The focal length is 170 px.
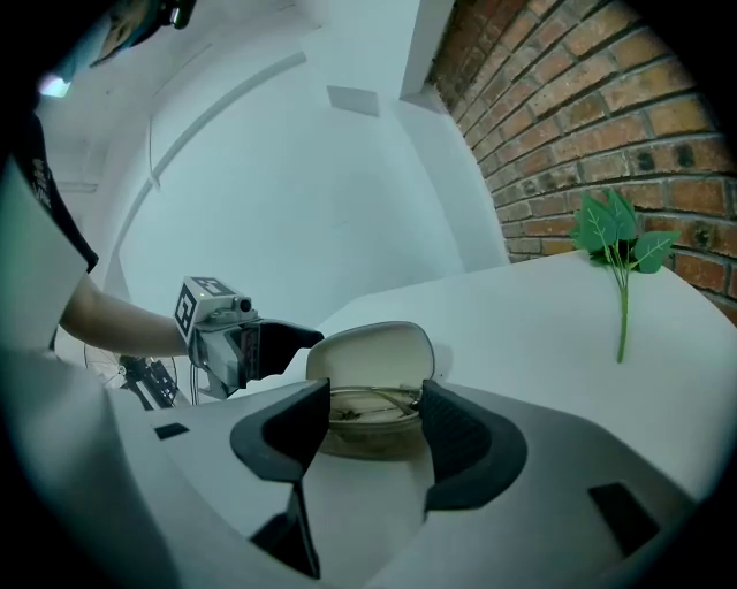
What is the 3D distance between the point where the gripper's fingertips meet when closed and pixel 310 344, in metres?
0.16

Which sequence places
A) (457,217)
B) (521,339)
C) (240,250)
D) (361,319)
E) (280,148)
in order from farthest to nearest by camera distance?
(240,250) > (280,148) > (457,217) > (361,319) > (521,339)

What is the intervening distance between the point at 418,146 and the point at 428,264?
1.549 feet

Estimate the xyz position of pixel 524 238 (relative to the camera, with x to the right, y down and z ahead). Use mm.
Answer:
(510, -188, 452)

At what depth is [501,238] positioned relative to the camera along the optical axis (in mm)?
563

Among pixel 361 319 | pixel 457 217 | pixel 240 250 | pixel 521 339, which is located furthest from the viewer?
pixel 240 250

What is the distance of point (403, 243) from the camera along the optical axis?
72.0cm

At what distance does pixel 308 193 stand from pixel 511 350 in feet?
2.79

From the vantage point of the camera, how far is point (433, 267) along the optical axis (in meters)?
0.74

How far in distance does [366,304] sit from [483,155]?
26.21 inches

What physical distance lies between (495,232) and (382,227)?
0.46m

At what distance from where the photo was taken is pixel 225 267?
78.1 centimetres

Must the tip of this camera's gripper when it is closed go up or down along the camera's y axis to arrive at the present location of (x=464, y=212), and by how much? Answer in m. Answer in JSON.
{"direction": "up", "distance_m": 0.358}

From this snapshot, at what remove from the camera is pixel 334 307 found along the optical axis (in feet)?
2.65

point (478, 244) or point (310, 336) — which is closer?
point (310, 336)

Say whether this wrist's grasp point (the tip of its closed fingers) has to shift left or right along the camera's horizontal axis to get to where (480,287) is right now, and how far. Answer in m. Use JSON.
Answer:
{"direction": "right", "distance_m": 0.228}

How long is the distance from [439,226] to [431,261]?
159mm

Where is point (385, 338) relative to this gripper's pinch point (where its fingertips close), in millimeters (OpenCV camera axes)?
(21, -10, 61)

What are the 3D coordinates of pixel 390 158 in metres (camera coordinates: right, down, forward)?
(0.085, -0.588, 0.628)

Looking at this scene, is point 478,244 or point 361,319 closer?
point 361,319

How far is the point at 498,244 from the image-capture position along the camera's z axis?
1.885ft

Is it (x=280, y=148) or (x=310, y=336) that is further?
(x=280, y=148)

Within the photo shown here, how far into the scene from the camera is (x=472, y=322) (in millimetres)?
230

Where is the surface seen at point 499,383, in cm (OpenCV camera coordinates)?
(11.7, 8.1, 12.7)

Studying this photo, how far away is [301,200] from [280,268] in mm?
330

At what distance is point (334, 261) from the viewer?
0.75 meters

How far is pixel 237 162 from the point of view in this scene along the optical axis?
0.64 m
